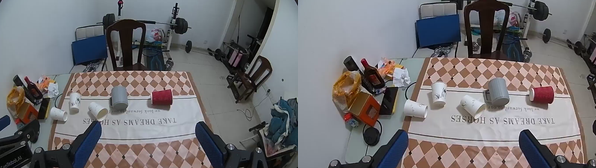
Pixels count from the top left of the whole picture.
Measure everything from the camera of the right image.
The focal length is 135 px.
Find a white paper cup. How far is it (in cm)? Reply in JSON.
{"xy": [439, 93], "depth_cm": 57.2}
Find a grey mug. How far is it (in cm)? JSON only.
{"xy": [498, 91], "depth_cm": 55.2}
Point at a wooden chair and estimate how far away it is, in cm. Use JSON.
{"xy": [487, 27], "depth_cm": 112.6}
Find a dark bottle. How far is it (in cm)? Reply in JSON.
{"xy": [371, 76], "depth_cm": 58.7}
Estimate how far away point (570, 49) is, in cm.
217.9
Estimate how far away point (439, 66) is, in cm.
75.2
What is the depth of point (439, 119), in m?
0.568
